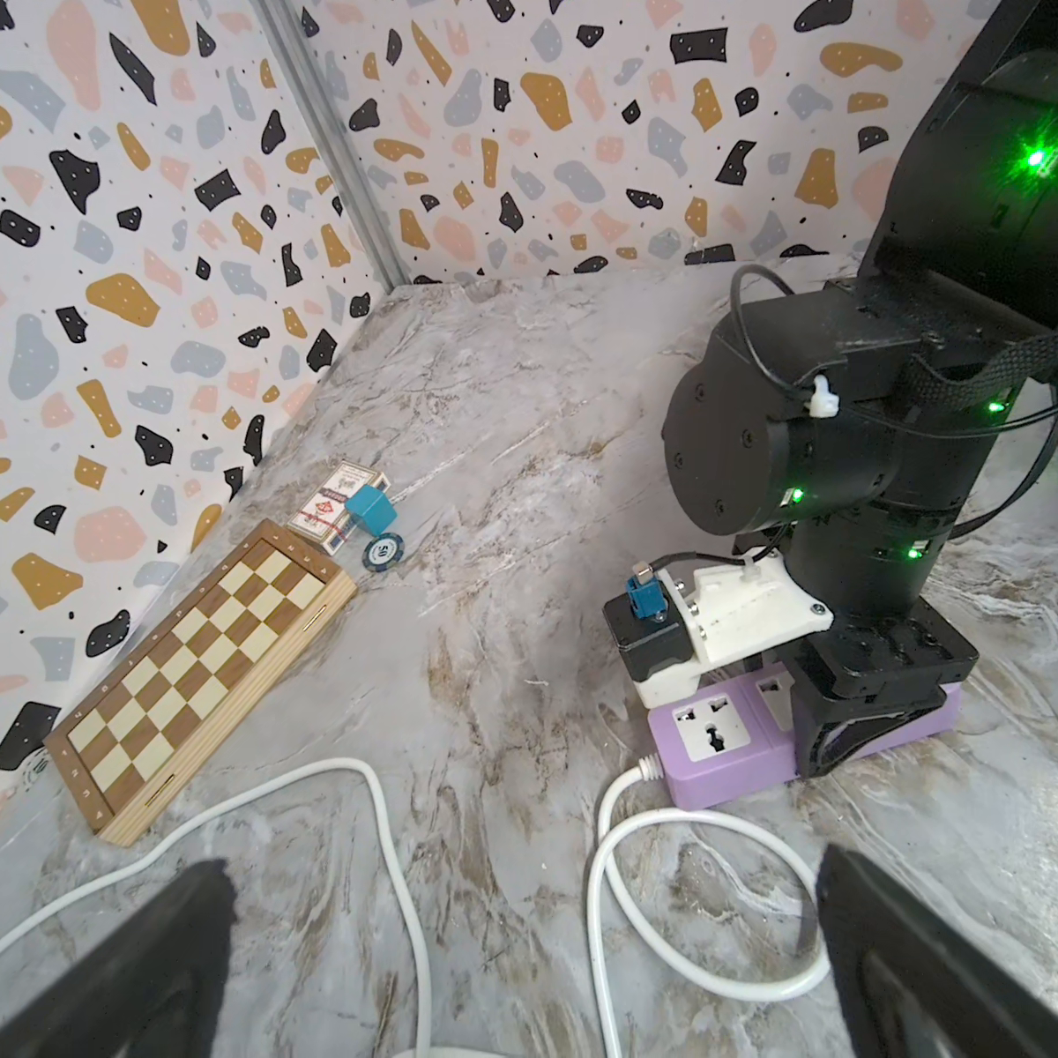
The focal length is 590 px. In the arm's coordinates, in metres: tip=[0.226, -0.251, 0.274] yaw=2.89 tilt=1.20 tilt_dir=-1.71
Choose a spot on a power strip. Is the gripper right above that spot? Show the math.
Power strip: at (723, 733)
Spot straight below the gripper: (679, 1027)
Offset right in the picture ≈ 0.047 m
Offset up in the picture ≈ 0.116 m
Picture right, in the arm's axes = (cos(yaw), sin(yaw)) = (cos(2.89), sin(2.89)) = (-0.969, 0.249)
Picture up, in the arm's axes = (-sin(yaw), cos(yaw)) = (-0.249, -0.969)
Move = offset right × picture right + offset up × picture up = 0.047 × (-0.969, 0.249) + 0.116 × (-0.249, -0.969) = (-0.074, -0.101) m
New position = tip + move = (0.226, -0.251) + (-0.074, -0.101) = (0.152, -0.352) m
Length of the move = √((-0.074)² + (-0.101)²) = 0.125 m
Lined up (within 0.02 m)? 0.125 ≥ 0.02, so no
